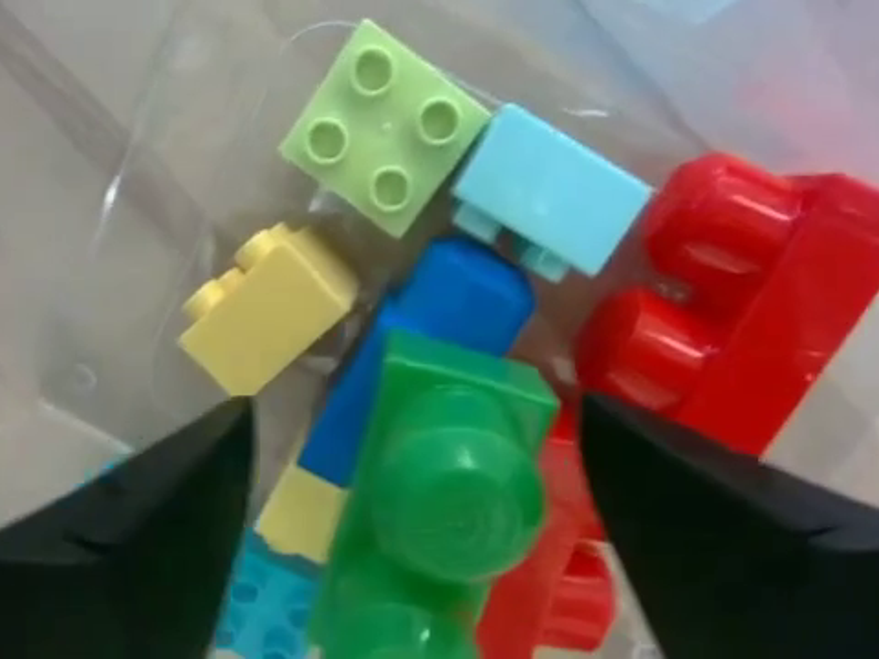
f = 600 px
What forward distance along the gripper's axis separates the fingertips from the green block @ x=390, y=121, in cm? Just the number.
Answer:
3.0
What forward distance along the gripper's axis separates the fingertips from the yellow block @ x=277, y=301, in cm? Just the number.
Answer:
1.8
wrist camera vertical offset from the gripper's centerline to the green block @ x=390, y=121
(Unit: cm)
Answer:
5.3 up
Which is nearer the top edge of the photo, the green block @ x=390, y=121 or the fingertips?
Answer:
the green block @ x=390, y=121
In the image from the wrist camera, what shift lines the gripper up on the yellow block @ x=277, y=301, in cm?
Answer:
3.0 to the left and 1.9 up
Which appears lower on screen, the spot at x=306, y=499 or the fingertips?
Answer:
the spot at x=306, y=499
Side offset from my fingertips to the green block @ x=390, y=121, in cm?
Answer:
0.7 to the left
